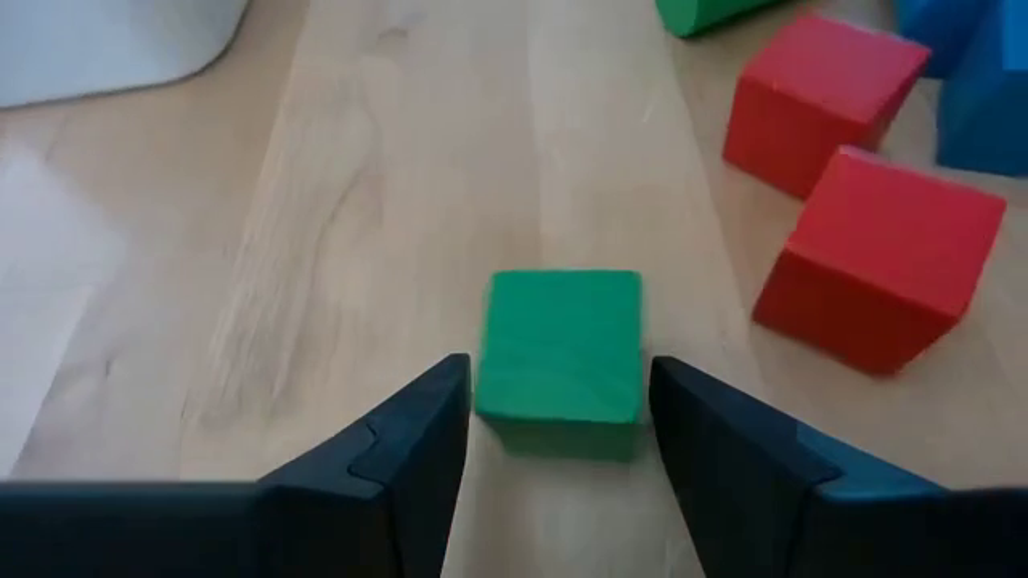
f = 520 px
In reality, the small green wooden cube is 29 mm wide.
From the viewpoint of this photo, the small green wooden cube is 93 mm away.
